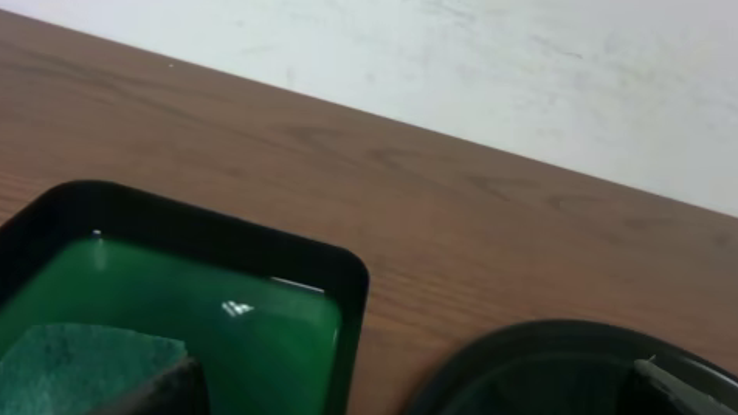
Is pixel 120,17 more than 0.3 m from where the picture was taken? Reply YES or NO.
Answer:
YES.
